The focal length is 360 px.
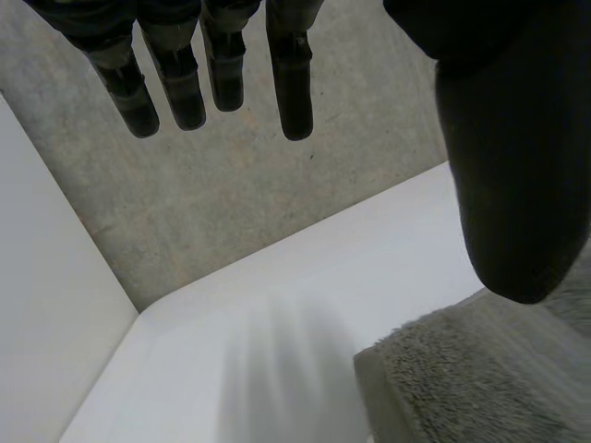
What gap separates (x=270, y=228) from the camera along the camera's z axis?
589 mm

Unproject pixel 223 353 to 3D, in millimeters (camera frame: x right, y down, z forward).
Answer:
(-67, 118, 332)

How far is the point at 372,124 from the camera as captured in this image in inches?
22.60

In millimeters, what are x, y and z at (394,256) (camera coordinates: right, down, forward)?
(98, 31, 361)

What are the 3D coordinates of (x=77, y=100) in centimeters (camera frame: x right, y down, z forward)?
(-31.3, -17.8, 51.3)

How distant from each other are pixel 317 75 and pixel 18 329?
1.592 feet

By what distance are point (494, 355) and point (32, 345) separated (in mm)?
393

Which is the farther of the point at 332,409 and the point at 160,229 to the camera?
the point at 160,229

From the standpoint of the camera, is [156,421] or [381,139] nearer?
[156,421]

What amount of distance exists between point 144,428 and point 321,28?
538 millimetres

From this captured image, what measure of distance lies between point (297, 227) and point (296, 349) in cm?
32.2

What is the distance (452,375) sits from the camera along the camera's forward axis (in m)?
0.198

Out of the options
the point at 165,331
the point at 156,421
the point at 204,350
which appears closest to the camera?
the point at 156,421

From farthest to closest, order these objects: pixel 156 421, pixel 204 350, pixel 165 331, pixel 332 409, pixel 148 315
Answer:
pixel 148 315 > pixel 165 331 > pixel 204 350 > pixel 156 421 > pixel 332 409

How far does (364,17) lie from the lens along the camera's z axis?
1.765 feet

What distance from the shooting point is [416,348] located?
0.229 m

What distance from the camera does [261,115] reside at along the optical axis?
54.9 cm

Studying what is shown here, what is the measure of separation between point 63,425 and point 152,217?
303mm

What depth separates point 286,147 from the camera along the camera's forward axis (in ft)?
1.851

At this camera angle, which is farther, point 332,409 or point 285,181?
point 285,181

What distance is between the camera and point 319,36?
1.756ft

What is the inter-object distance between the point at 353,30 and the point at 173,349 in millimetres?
501

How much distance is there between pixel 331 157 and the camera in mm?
577
